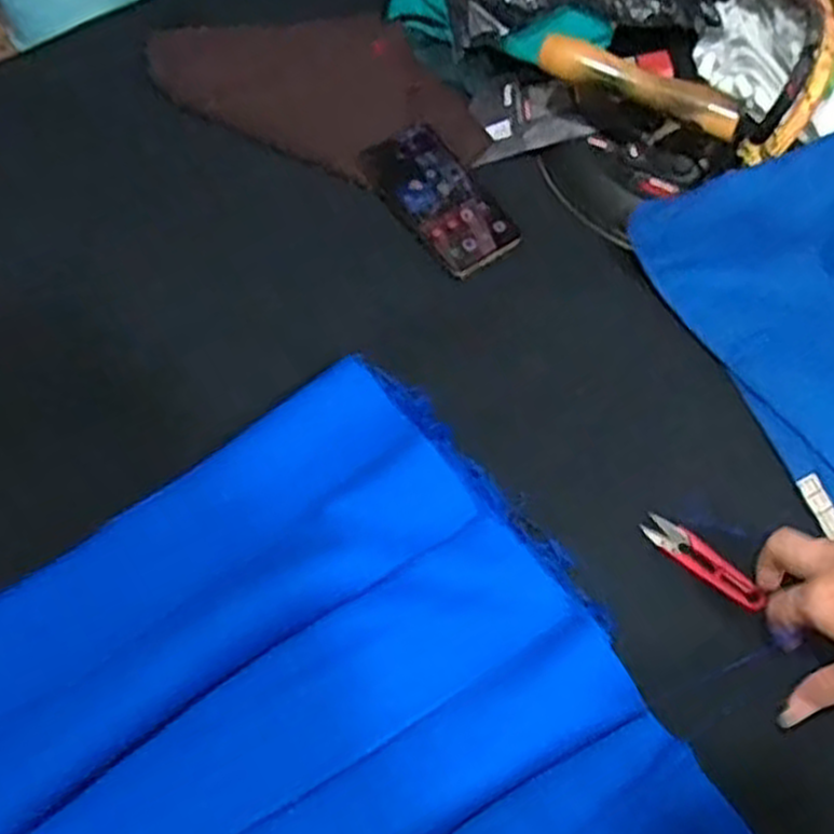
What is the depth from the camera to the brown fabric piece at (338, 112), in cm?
83.5
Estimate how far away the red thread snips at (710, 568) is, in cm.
63.3
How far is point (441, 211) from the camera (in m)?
0.77
